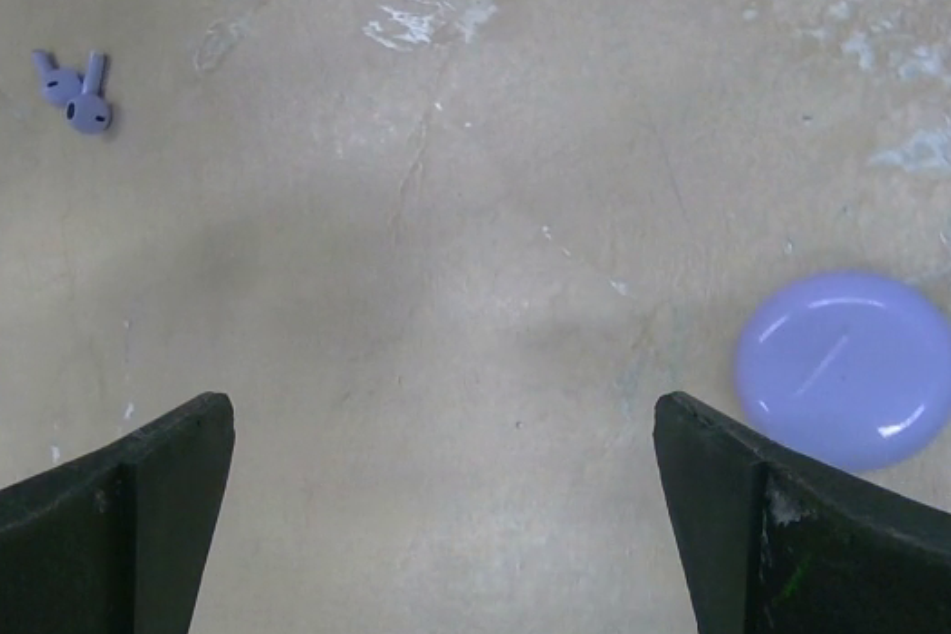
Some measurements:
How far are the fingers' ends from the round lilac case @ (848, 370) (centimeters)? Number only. 9.6
